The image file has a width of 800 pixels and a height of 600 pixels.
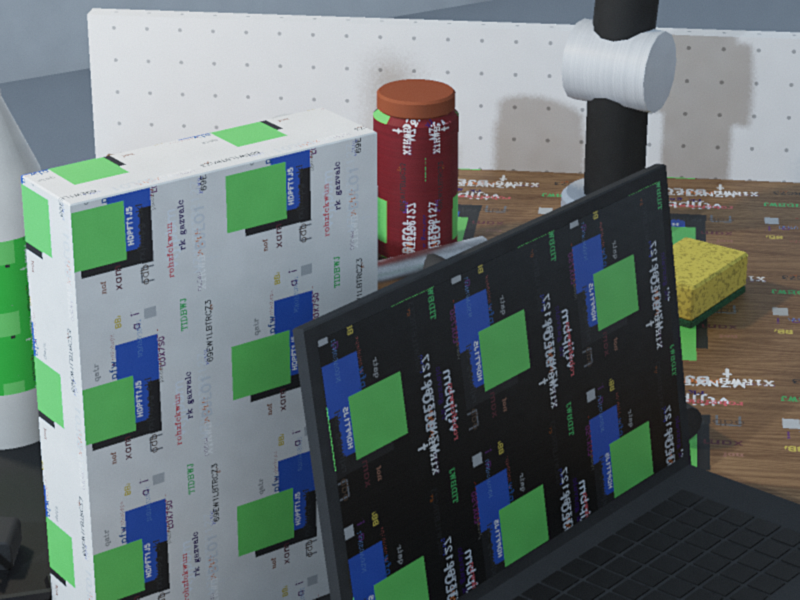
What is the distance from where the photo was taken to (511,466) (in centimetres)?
127.0

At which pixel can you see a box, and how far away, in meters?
(191, 354), 1.167 meters

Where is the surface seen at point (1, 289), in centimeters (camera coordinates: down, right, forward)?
(-0.7, -26.1, 141.4)

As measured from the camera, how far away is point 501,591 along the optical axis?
127.0cm

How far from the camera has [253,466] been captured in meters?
1.22

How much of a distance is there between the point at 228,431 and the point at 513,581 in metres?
0.20

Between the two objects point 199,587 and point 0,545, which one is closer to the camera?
point 199,587

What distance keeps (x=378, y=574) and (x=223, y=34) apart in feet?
2.83

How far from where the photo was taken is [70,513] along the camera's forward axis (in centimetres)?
118.3

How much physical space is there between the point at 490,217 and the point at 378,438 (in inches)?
27.58

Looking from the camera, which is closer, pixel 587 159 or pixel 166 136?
pixel 587 159

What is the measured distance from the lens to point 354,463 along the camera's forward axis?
1.17m

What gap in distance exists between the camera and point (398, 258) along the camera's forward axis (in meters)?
1.70

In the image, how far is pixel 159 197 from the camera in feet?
3.68

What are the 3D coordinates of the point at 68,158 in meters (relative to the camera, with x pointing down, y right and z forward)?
(-0.273, -0.638, 4.155)

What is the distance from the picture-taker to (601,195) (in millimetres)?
1308

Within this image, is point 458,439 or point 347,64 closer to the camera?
point 458,439

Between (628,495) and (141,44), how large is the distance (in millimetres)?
789
